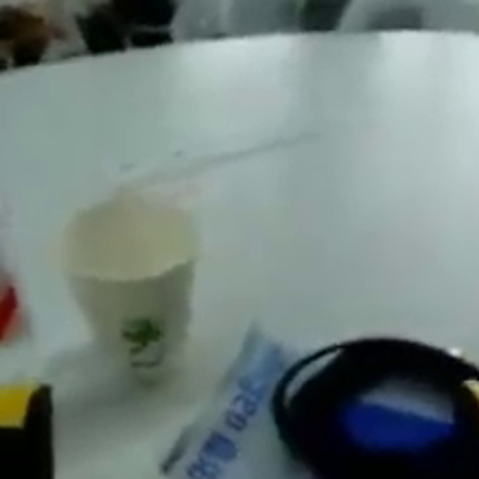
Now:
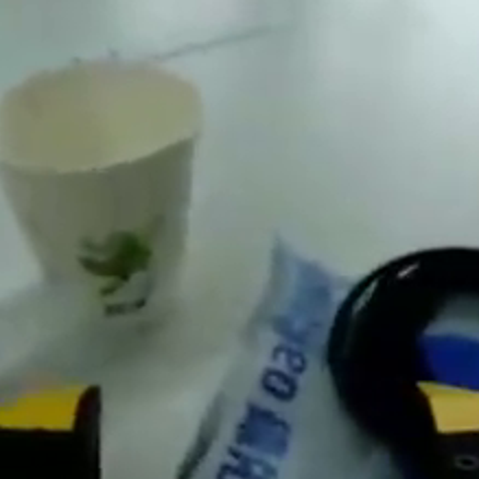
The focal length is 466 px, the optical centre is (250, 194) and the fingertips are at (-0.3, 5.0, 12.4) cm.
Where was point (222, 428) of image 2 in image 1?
[192, 444]
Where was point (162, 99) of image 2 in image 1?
[176, 232]
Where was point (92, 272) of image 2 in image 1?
[127, 339]
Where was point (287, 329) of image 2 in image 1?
[248, 386]
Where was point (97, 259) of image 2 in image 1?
[131, 331]
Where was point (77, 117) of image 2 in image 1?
[120, 241]
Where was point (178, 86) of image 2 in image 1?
[186, 221]
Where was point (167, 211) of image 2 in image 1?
[176, 305]
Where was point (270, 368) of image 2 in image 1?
[230, 410]
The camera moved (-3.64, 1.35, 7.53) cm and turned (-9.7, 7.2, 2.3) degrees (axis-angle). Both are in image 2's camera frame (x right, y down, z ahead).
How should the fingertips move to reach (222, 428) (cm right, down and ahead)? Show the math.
In image 1: (192, 444)
Lens distortion: large, but it mostly cancels out here
With the camera's turn undone = (192, 444) rotated by (9.7, -7.2, -2.3) degrees = (146, 357)
Disparity in x = 146 − 222 = -76 px
Pixels from centre = 146 − 250 = -104 px
Depth = (focal length × move right − pixels from centre × move ahead) ÷ disparity = (466 × (-3.64) − (-104) × 7.53) ÷ (-76) = (-1696.24 − (-783.12)) ÷ (-76) = -913.12 ÷ (-76) = 12.0 cm
Right of the camera ≈ -0.8 cm
Down from the camera ≈ 6.6 cm
Offset = (right, down, depth) − fingertips = (-0.8, 6.6, 12.0) − (-0.3, 5.0, 12.4) = (-0.5, 1.6, -0.4) cm
If I closed now, would that point be between the fingertips? maybe
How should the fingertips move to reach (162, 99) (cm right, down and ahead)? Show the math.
In image 1: (176, 232)
Lens distortion: too large to triangulate
Depth by eye ≈ 14.8 cm
Right of the camera = (x − centre x) × depth ÷ focal length = (162 − 250) × 14.8 ÷ 466 = -2.8 cm
Down from the camera = (y − centre y) × depth ÷ focal length = (99 − 194) × 14.8 ÷ 466 = -3.0 cm
Offset = (right, down, depth) − fingertips = (-2.8, -3.0, 14.8) − (-0.3, 5.0, 12.4) = (-2.5, -8.0, 2.4) cm
If I closed now, would that point be between the fingertips? no
